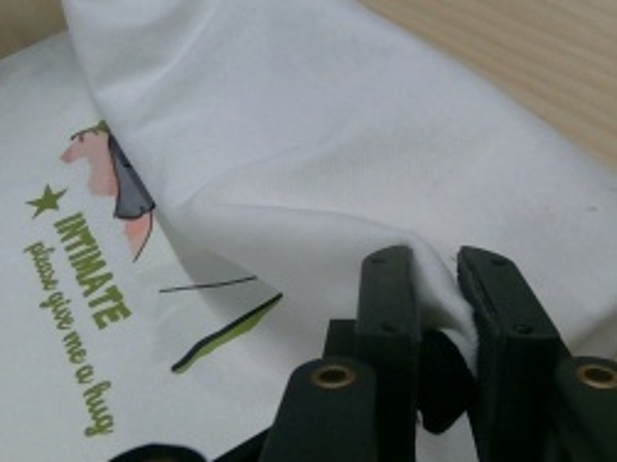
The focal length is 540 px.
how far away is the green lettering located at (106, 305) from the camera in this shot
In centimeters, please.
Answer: 19.6 cm
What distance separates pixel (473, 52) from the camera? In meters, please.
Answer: 0.229 m
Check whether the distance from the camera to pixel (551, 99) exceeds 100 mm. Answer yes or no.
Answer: yes
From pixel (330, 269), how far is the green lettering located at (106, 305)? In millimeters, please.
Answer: 109 mm
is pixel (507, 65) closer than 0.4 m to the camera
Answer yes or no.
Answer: yes
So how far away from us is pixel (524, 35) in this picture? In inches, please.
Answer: 8.9 in
